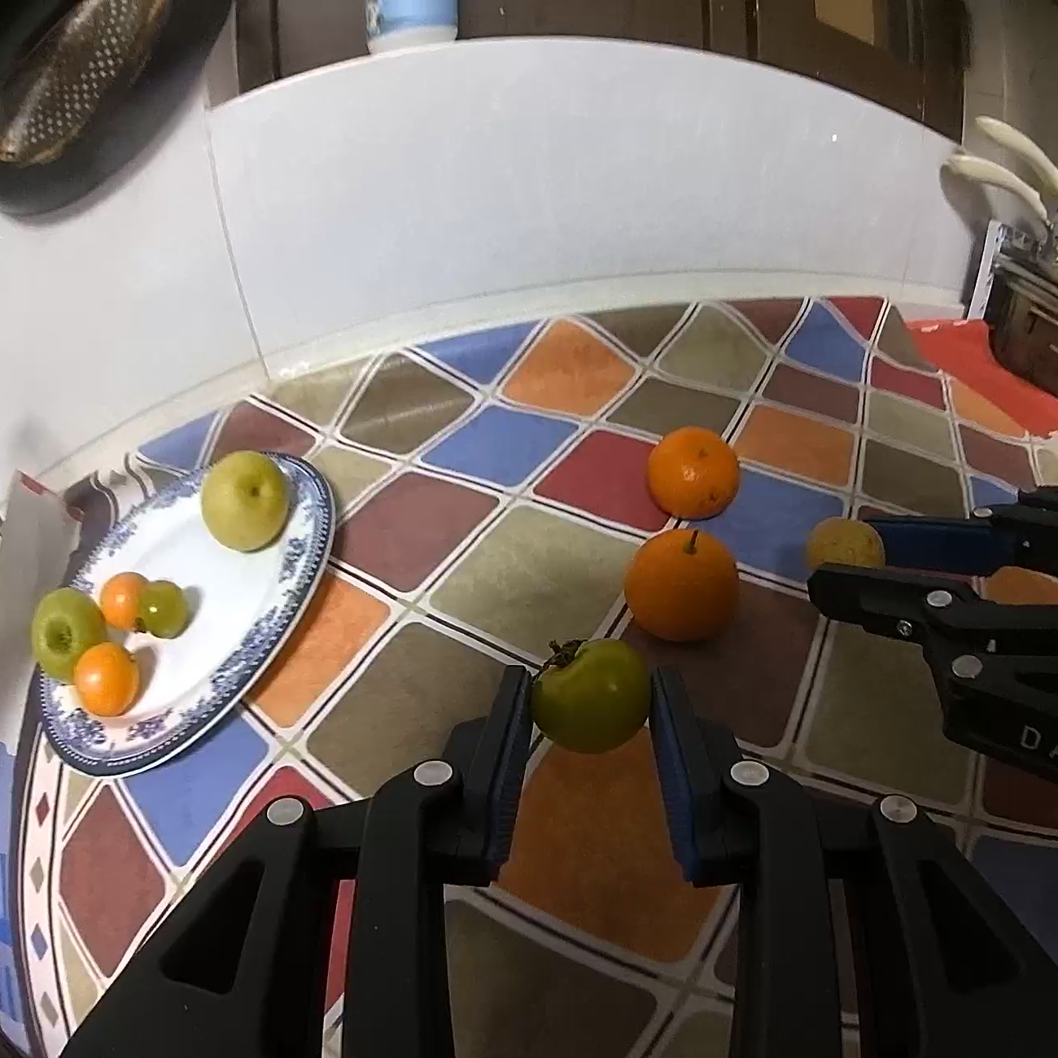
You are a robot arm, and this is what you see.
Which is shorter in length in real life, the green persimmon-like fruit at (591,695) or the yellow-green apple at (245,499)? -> green persimmon-like fruit
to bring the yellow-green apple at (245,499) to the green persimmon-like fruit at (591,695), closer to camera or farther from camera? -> closer
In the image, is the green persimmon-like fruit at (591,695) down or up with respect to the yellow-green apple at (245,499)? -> down
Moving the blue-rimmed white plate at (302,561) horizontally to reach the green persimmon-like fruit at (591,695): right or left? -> right
